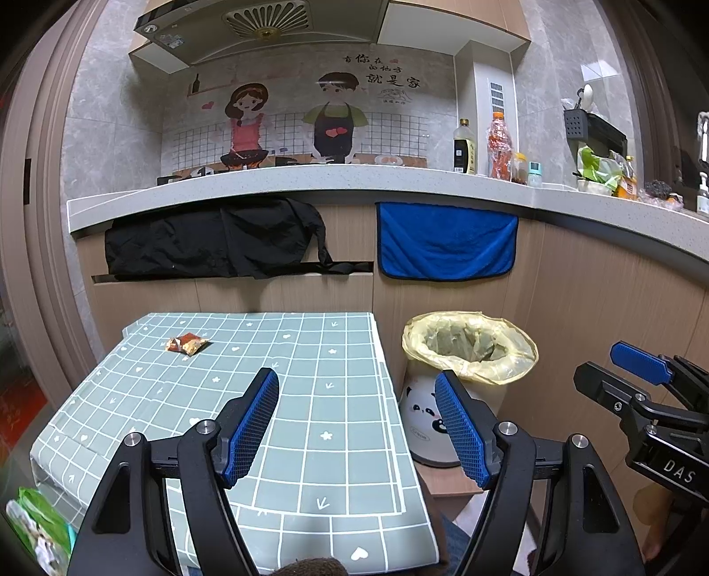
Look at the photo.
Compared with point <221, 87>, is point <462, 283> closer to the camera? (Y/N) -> Y.
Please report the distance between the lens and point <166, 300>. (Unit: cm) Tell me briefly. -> Maybe 60.5 cm.
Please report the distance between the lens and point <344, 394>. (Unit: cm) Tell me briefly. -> That's 38.5 cm.
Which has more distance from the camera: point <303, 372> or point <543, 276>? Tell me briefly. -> Point <543, 276> is the more distant one.
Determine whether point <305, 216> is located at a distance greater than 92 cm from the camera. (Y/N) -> N.
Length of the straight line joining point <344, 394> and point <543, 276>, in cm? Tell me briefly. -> Close to 54.3 cm.
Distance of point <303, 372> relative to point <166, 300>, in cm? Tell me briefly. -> Estimated: 47.0 cm.
